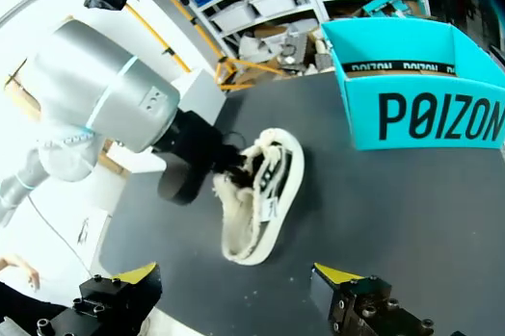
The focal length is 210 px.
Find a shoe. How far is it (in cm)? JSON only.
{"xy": [256, 208], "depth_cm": 29.5}
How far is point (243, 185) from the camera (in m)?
0.338
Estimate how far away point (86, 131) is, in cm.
17.4
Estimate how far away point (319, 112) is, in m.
0.410
